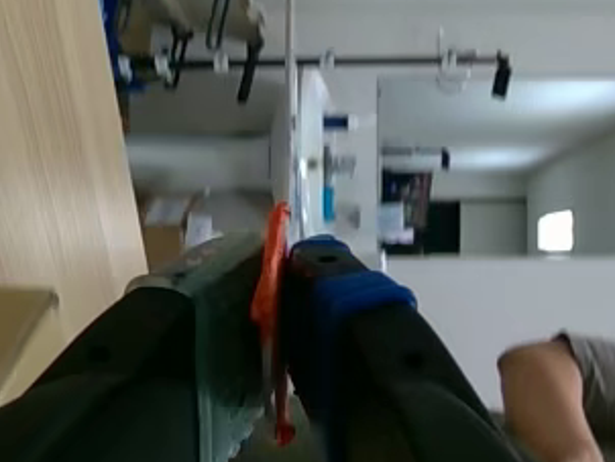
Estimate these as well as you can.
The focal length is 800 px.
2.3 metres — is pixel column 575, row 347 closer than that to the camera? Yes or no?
yes
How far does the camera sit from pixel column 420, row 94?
2.67 metres
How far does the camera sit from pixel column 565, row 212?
2.75 metres
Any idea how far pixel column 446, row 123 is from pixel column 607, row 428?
1.92 metres
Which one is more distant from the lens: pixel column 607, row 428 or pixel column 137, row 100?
pixel column 137, row 100
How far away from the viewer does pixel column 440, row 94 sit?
2.66 metres
